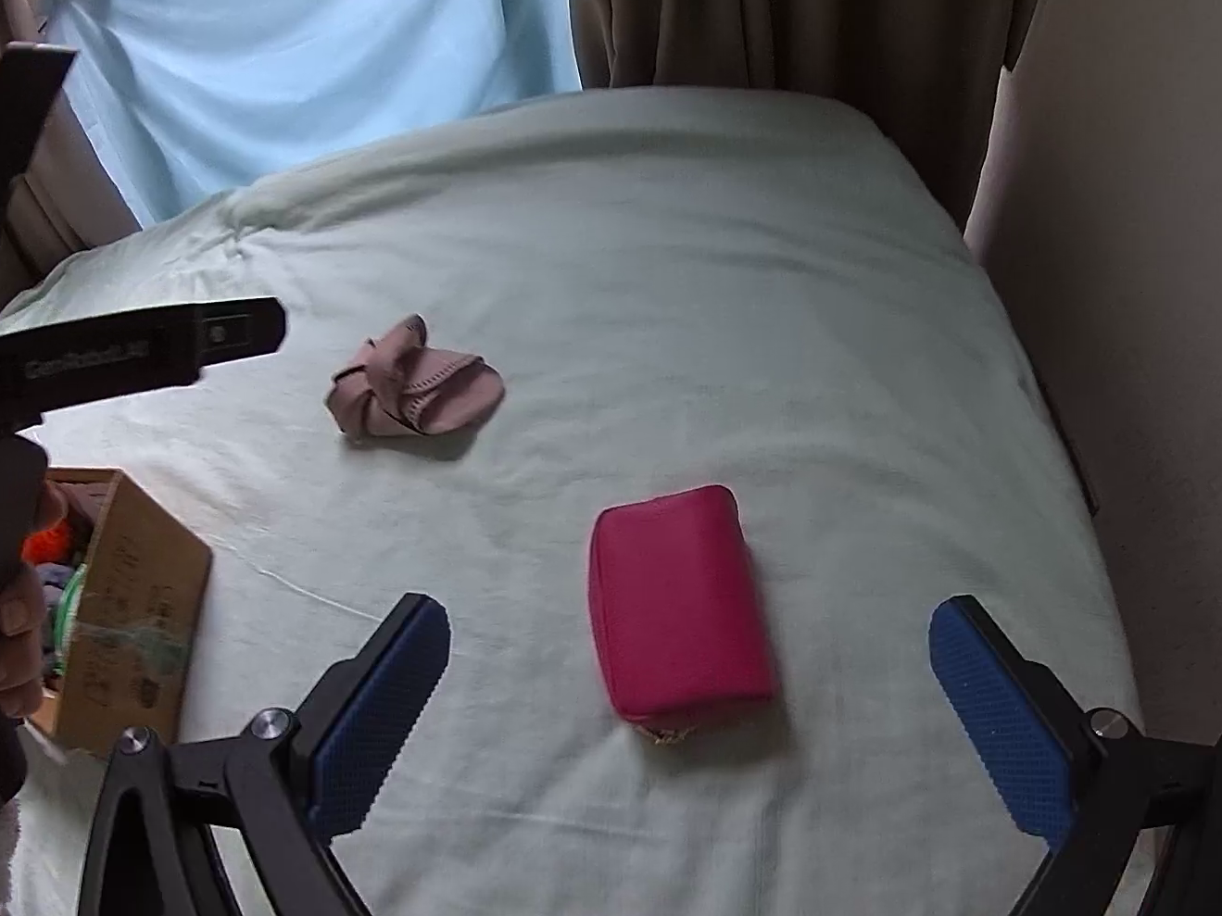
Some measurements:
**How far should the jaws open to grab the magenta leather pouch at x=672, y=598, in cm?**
6.9 centimeters.

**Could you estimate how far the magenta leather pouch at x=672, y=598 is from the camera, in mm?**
222 millimeters.

